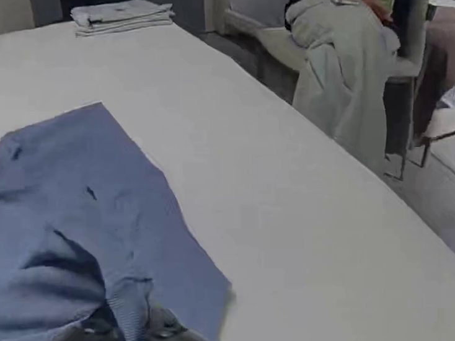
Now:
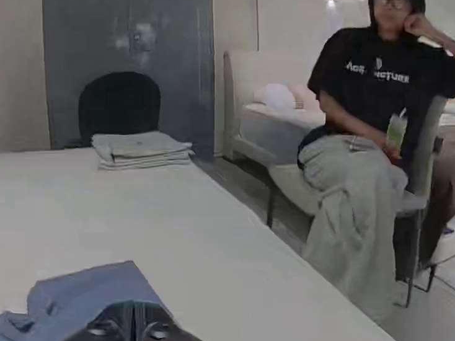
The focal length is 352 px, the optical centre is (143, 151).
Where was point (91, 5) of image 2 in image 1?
out of view
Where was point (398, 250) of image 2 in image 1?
[390, 113]
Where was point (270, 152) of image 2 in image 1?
[260, 22]
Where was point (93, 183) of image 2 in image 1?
[70, 49]
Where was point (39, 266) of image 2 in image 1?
[10, 121]
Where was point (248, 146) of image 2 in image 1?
[238, 18]
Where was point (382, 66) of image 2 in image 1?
out of view
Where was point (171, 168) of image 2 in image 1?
[151, 29]
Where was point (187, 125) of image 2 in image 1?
[176, 2]
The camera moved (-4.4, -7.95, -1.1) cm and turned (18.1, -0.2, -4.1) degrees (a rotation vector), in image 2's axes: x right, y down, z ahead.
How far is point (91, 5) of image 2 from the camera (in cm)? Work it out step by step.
In image 1: out of view, so can't triangulate
Depth by eye ≈ 275.7 cm
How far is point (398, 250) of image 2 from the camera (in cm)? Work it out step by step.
In image 1: (390, 113)
Lens distortion: too large to triangulate
Depth by eye ≈ 103.6 cm
